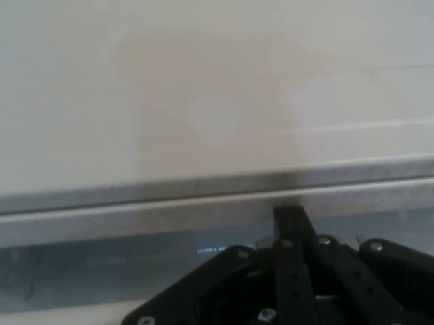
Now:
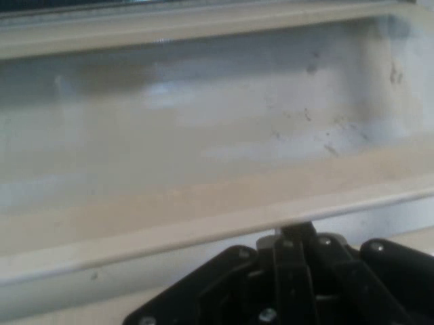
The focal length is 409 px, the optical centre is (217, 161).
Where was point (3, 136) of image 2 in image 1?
out of view
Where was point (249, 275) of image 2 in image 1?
moved
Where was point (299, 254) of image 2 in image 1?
on the gripper
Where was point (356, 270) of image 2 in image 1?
on the gripper
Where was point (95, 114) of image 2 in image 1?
out of view
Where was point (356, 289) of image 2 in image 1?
on the gripper
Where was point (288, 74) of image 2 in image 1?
out of view
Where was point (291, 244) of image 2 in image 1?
on the gripper
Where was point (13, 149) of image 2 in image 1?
out of view
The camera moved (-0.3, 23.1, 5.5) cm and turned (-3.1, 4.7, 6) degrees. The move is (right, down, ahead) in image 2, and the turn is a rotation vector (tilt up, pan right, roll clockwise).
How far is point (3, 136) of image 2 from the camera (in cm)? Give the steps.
Match in image 1: out of view, so can't triangulate
Depth: about 30.6 cm
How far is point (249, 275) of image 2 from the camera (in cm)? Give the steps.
Match in image 1: it moved, so can't triangulate
Depth: about 12.7 cm
